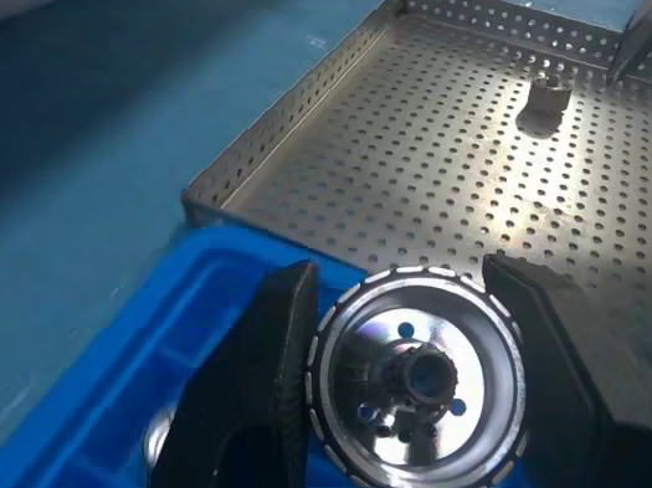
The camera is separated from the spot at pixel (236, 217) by 28 cm.
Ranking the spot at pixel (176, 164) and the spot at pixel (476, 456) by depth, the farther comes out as the spot at pixel (176, 164).
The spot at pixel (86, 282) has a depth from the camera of 29 cm.
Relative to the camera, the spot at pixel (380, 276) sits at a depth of 9 cm.
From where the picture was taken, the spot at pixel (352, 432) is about 8 cm away.
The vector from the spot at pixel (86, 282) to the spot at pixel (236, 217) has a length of 10 cm.
